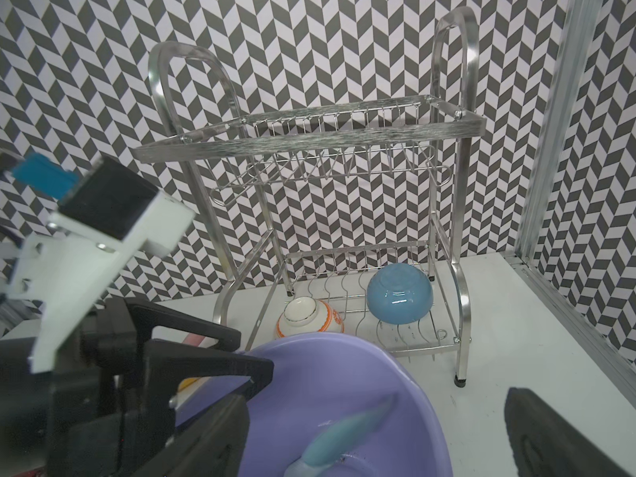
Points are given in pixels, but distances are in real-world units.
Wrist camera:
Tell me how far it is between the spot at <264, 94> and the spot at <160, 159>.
approx 290 mm
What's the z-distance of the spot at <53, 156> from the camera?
Somewhere near 557 mm.
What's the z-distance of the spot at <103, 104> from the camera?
509 mm or so.
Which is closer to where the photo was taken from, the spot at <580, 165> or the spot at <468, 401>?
Closer: the spot at <468, 401>
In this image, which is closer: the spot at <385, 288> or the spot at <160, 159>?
That would be the spot at <160, 159>.
